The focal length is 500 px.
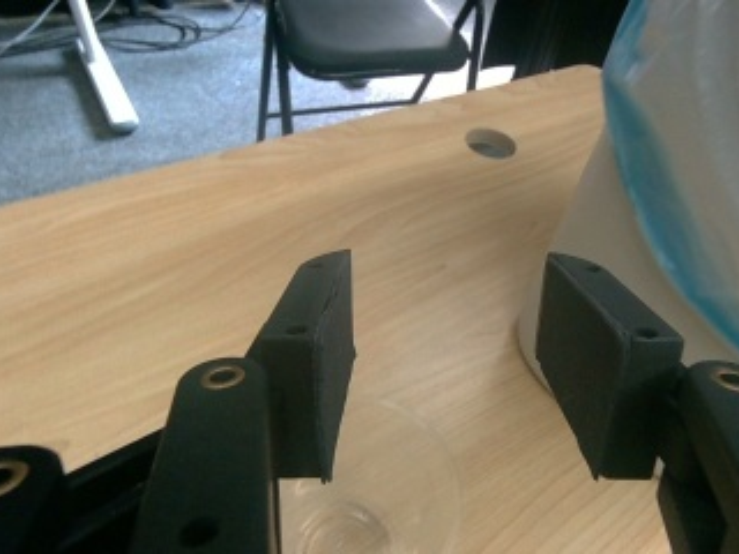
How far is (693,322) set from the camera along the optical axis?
0.199 metres

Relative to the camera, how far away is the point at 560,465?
27.1 centimetres

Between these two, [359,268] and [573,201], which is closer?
[573,201]

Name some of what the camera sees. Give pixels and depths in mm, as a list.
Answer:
- cup (375, 495): 254 mm

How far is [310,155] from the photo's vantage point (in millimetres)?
430

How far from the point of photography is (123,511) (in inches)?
2.47

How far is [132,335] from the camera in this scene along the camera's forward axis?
30.2 cm

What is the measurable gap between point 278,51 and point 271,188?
651 mm

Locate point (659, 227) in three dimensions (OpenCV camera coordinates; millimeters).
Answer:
(112, -19, 186)

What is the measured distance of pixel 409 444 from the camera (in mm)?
272

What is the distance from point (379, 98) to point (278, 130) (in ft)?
1.066

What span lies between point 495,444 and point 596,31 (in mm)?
1507

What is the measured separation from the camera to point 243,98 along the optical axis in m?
1.548

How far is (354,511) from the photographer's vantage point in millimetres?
248

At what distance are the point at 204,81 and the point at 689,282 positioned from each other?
1.653 metres

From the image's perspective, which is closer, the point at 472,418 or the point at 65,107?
the point at 472,418

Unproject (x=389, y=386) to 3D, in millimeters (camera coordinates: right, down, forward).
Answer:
(12, 64, 294)

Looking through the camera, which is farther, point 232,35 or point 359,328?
point 232,35
